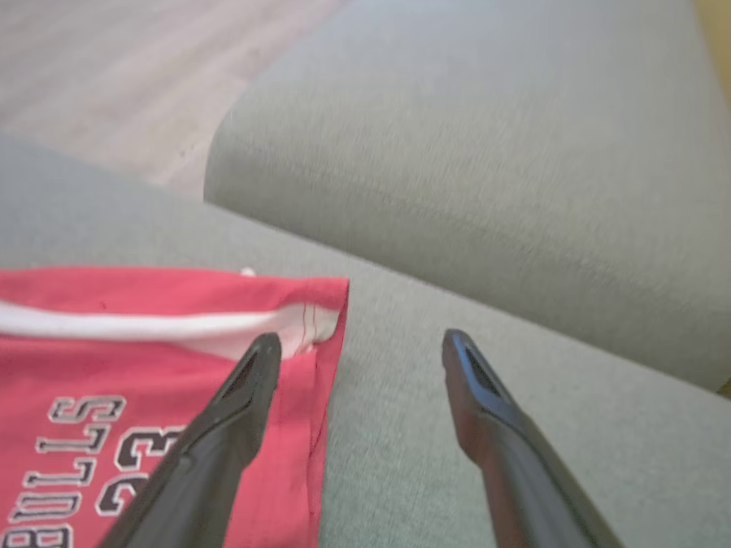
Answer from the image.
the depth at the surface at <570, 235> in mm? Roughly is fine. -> 336 mm
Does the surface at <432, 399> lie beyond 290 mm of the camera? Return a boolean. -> False
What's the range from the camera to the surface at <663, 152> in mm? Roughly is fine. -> 409 mm
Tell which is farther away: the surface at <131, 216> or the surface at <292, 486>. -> The surface at <131, 216>
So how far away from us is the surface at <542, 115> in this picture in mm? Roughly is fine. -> 412 mm
